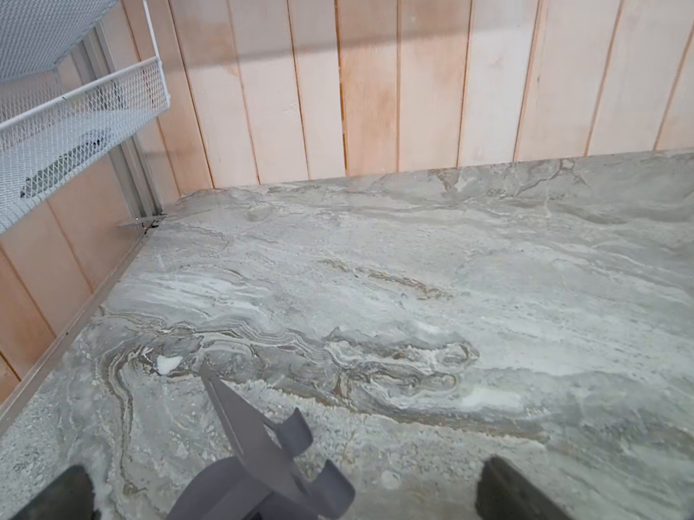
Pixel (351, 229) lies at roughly 43 cm from the camera.
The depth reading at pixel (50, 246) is 38 cm.
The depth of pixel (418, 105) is 49 cm.
